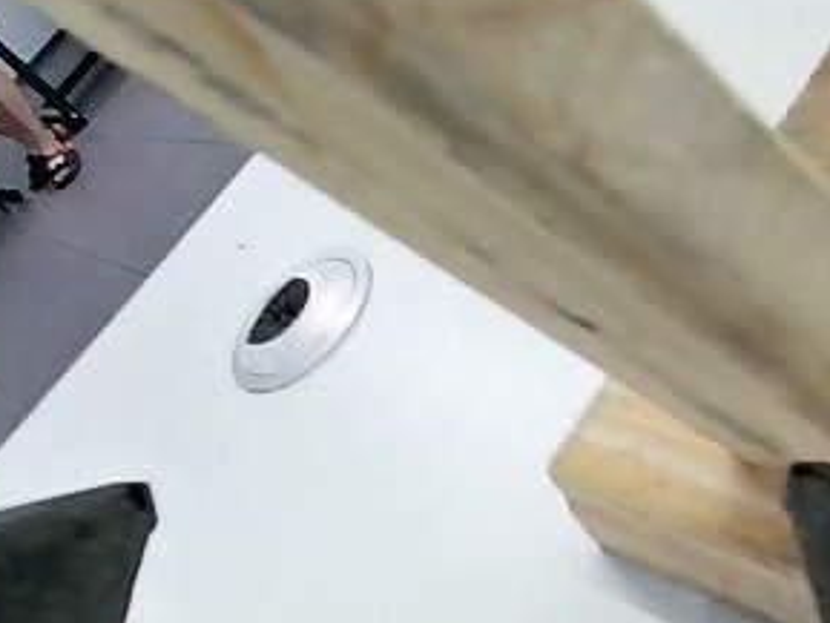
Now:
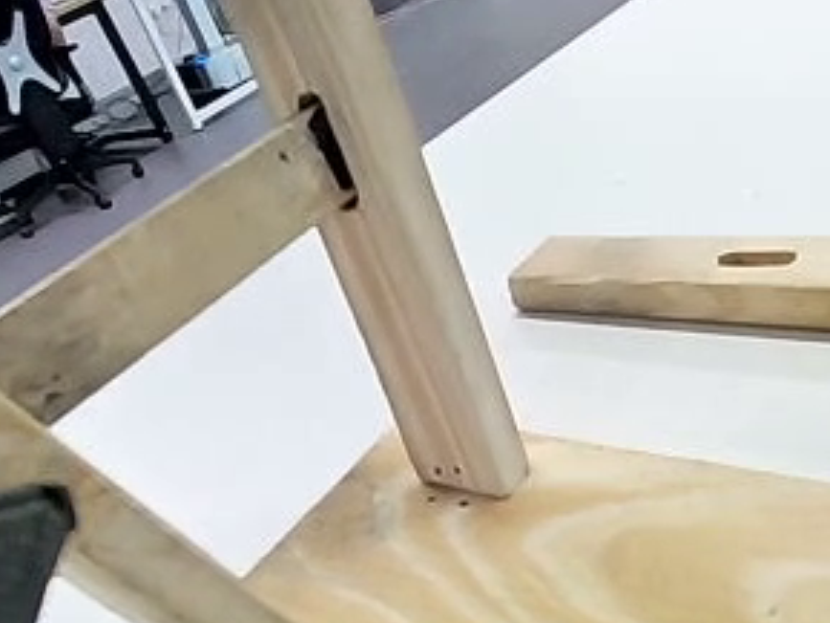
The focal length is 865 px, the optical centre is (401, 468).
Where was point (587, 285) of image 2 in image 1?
out of view
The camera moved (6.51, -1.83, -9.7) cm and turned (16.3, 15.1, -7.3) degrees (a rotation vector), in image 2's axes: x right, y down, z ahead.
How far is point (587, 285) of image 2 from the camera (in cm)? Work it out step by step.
Same point in image 1: out of view, so can't triangulate
Depth ~ 36.9 cm
